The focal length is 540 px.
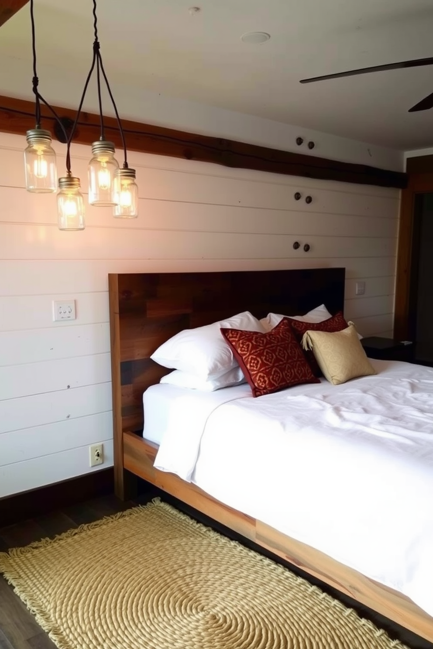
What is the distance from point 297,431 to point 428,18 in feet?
5.79

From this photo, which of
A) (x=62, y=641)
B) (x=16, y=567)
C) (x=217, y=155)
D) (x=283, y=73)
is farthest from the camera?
(x=217, y=155)

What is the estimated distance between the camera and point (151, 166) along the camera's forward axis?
306cm

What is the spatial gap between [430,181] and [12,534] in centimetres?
414

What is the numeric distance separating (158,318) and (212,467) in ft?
3.21

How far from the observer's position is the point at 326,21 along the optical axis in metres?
2.20

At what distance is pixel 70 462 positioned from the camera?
2.93 metres

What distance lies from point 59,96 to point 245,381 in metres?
1.75

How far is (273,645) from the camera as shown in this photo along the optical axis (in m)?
1.91

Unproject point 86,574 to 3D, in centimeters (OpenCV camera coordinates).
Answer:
(-56, 107, 231)

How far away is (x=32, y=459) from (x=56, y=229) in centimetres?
119

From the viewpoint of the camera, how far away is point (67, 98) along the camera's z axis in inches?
106

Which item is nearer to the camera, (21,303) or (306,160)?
(21,303)

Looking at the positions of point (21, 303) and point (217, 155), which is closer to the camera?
point (21, 303)

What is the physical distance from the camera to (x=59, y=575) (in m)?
2.30

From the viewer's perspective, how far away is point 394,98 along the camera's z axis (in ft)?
10.5

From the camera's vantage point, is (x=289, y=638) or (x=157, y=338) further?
(x=157, y=338)

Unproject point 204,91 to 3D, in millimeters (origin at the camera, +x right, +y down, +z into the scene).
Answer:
(-65, -1319, 3049)

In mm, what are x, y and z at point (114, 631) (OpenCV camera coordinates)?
(-377, 1130, 1985)

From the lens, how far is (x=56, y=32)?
90.0 inches

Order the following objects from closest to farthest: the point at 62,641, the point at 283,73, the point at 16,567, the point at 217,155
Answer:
the point at 62,641, the point at 16,567, the point at 283,73, the point at 217,155

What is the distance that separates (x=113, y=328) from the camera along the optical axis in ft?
9.62

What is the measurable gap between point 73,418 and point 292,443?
1329 millimetres
